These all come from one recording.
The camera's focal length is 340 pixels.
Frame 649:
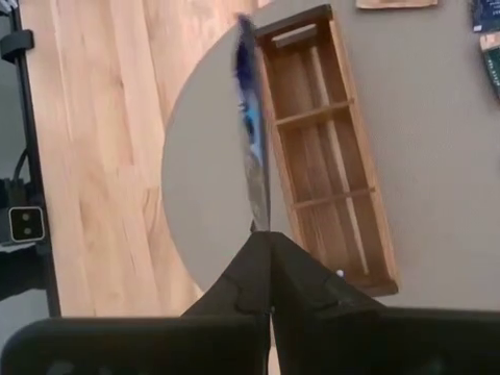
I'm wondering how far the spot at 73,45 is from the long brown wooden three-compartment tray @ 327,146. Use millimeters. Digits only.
358
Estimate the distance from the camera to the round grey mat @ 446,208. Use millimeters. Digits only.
308
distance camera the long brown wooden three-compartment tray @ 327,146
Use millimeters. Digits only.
331
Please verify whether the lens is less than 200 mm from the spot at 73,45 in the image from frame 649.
No.
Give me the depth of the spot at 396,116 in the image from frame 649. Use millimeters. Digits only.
323
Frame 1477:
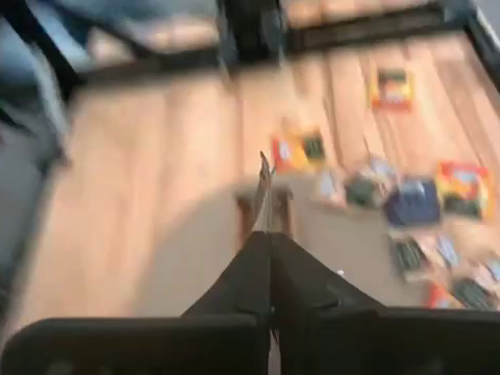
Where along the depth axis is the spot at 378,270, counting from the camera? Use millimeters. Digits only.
411
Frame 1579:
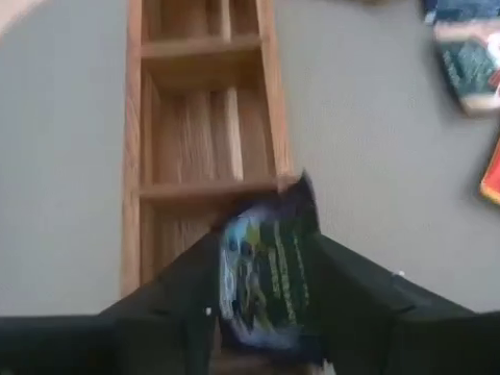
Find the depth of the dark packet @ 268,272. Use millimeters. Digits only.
131
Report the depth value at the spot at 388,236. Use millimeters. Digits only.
192
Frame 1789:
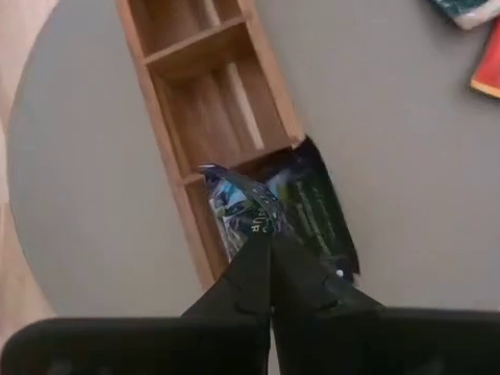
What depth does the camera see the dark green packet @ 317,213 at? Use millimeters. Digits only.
167
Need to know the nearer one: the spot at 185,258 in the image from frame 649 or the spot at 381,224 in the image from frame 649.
spot at 381,224 in the image from frame 649
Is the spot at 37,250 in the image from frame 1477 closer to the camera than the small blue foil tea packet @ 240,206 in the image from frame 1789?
No.
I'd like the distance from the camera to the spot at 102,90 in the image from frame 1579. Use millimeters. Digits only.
220
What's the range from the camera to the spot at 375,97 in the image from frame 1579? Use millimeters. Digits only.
219
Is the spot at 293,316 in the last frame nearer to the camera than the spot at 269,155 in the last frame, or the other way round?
spot at 293,316 in the last frame
